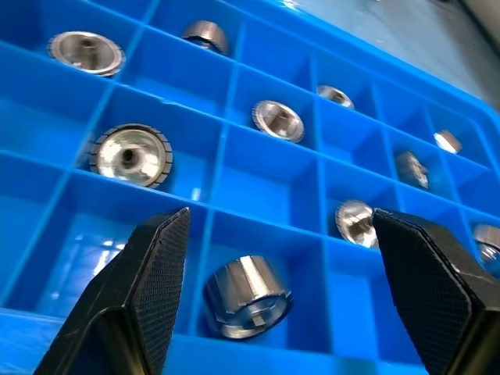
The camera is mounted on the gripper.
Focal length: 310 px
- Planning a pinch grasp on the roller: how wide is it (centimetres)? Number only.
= 3.1
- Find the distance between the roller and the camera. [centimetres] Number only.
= 11.9
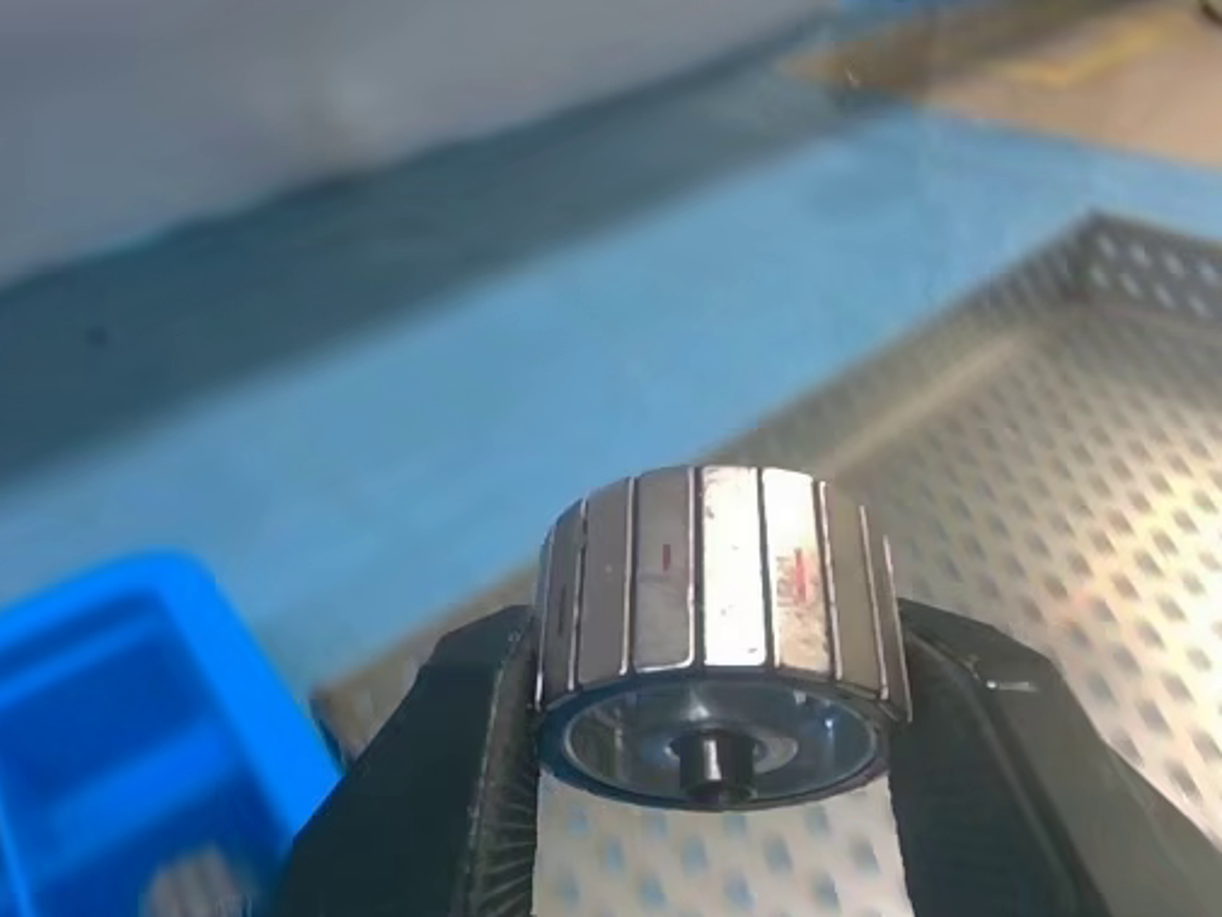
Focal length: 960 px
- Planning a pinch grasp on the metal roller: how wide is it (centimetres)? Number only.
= 3.6
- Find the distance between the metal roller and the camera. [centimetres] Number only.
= 8.7
